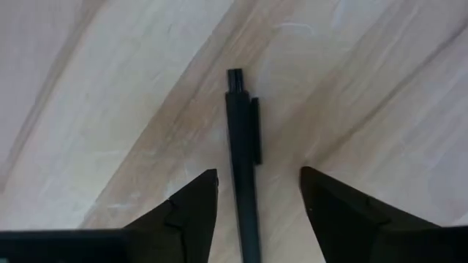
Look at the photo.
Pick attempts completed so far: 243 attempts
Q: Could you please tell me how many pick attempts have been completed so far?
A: So far, 243 pick attempts have been completed.
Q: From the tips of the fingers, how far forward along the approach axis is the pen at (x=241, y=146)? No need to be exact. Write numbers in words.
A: six millimetres
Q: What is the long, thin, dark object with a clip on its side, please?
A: A black pen.
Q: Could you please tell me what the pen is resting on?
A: The pen is resting on a light wooden surface.
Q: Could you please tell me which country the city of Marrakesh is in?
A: Morocco.
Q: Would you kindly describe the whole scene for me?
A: A dark pen with a side clip lies on a pale surface with wood grain. The black fingers of a gripper reach in from the bottom edge, one on each side of the pen. The picture is slightly blurry.
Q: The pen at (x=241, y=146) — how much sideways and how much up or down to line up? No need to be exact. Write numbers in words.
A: left seven millimetres, up twelve millimetres
